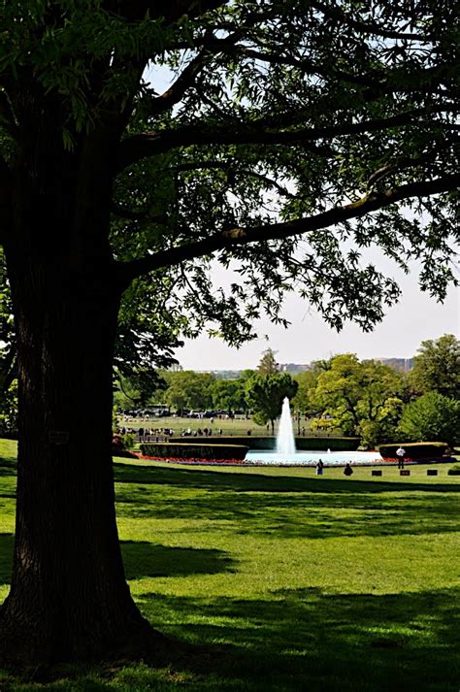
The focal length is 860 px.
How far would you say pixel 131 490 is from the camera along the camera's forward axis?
26.8m

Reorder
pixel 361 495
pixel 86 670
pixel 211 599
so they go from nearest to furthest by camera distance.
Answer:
pixel 86 670, pixel 211 599, pixel 361 495

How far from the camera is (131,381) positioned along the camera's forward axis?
3328cm

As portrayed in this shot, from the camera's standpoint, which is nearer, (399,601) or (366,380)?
(399,601)

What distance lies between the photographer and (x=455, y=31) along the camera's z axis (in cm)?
738

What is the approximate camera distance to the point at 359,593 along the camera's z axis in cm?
1166

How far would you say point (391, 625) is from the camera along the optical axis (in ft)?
30.1

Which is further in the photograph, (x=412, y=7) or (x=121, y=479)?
(x=121, y=479)

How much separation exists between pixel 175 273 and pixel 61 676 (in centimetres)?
877

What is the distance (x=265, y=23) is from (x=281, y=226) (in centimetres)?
250

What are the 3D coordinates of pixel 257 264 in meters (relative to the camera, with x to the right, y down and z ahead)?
(0.40, -1.19, 12.50)

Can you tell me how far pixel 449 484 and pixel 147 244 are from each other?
2508 cm

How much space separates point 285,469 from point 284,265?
41.4 metres

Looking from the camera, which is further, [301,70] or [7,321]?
[7,321]

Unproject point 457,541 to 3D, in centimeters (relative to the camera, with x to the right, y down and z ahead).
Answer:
(473, 405, 1783)

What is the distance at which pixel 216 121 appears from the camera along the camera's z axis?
8633mm

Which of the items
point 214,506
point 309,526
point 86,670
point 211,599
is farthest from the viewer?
point 214,506

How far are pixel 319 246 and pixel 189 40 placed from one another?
933 cm

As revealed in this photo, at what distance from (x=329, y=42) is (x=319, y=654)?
572 cm

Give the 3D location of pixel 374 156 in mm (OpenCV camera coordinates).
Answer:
(1802, -2366, 10727)

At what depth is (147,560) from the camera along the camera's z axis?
1425cm

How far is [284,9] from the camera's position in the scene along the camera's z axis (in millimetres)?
7164

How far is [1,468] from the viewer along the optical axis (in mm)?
31969
